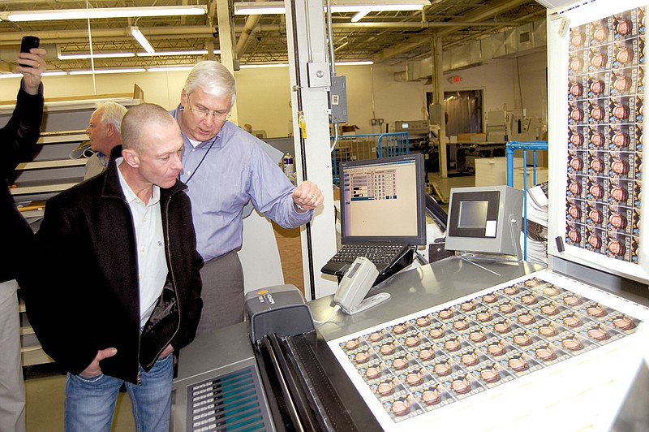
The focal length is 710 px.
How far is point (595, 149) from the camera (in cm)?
192.4
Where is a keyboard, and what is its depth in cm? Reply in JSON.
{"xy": [372, 252], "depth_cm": 255.7}
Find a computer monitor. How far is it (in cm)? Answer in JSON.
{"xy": [383, 200], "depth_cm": 267.6}
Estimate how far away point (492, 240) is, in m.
2.316
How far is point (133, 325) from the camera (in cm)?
229.5
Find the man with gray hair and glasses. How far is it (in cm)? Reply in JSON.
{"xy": [229, 189], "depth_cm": 272.3}
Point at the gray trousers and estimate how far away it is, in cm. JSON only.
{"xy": [221, 293], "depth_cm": 279.8}
